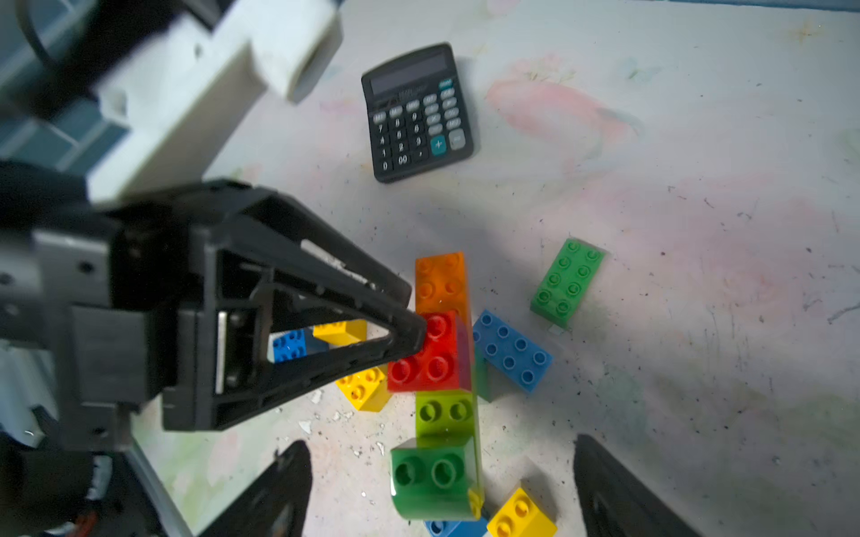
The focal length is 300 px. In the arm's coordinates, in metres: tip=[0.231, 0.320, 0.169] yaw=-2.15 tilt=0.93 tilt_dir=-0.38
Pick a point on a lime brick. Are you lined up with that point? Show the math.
Lime brick: at (445, 411)
Where the gripper would land, going straight down: (454, 447)
Error right in the picture: about -0.011 m
Error up in the picture: about 0.015 m
Picture right, in the arm's axes = (cos(yaw), sin(yaw)) = (cos(-2.15), sin(-2.15)) = (-0.547, -0.837)
Picture up, in the arm's axes = (-sin(yaw), cos(yaw)) = (0.837, -0.547)
Move = error right * picture right + error up * picture up = -0.011 * (-0.547, -0.837) + 0.015 * (0.837, -0.547) = (0.019, 0.001) m
Target = tip + move = (0.231, 0.320) + (0.019, 0.001) = (0.250, 0.321) m
Length of the move = sqrt(0.019^2 + 0.001^2) = 0.019 m
Lined up (within 0.02 m)? 0.019 < 0.02, so yes
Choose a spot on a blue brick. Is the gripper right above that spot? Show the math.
Blue brick: at (511, 351)
Where the gripper would land, going straight down: (454, 447)
Error right in the picture: about 0.022 m
Error up in the picture: about 0.059 m
Picture right, in the arm's axes = (cos(yaw), sin(yaw)) = (cos(-2.15), sin(-2.15)) = (-0.547, -0.837)
Picture up, in the arm's axes = (-sin(yaw), cos(yaw)) = (0.837, -0.547)
Move = error right * picture right + error up * picture up = 0.022 * (-0.547, -0.837) + 0.059 * (0.837, -0.547) = (0.037, -0.051) m
Target = tip + move = (0.231, 0.320) + (0.037, -0.051) = (0.268, 0.269) m
Length of the move = sqrt(0.037^2 + (-0.051)^2) = 0.063 m
Lined up (within 0.02 m)? 0.063 >= 0.02, so no
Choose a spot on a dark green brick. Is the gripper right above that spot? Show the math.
Dark green brick: at (432, 474)
Where the gripper would land, going straight down: (454, 447)
Error right in the picture: about -0.009 m
Error up in the picture: about -0.008 m
Picture right, in the arm's axes = (cos(yaw), sin(yaw)) = (cos(-2.15), sin(-2.15)) = (-0.547, -0.837)
Picture up, in the arm's axes = (-sin(yaw), cos(yaw)) = (0.837, -0.547)
Move = error right * picture right + error up * picture up = -0.009 * (-0.547, -0.837) + (-0.008) * (0.837, -0.547) = (-0.002, 0.012) m
Target = tip + move = (0.231, 0.320) + (-0.002, 0.012) = (0.229, 0.332) m
Length of the move = sqrt((-0.002)^2 + 0.012^2) = 0.012 m
Lined up (within 0.02 m)? 0.012 < 0.02, so yes
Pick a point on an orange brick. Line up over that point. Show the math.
Orange brick: at (439, 281)
Where the gripper would land, going straight down: (454, 447)
Error right in the picture: about -0.012 m
Error up in the picture: about 0.076 m
Picture right, in the arm's axes = (cos(yaw), sin(yaw)) = (cos(-2.15), sin(-2.15)) = (-0.547, -0.837)
Picture up, in the arm's axes = (-sin(yaw), cos(yaw)) = (0.837, -0.547)
Move = error right * picture right + error up * picture up = -0.012 * (-0.547, -0.837) + 0.076 * (0.837, -0.547) = (0.070, -0.032) m
Target = tip + move = (0.231, 0.320) + (0.070, -0.032) = (0.301, 0.288) m
Length of the move = sqrt(0.070^2 + (-0.032)^2) = 0.077 m
Lined up to begin with (within 0.02 m)? 0.077 >= 0.02, so no
